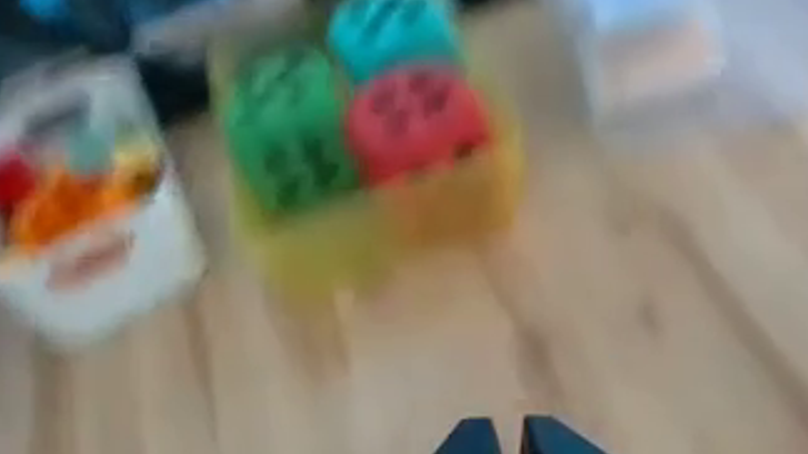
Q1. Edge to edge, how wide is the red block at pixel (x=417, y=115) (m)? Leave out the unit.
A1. 0.083

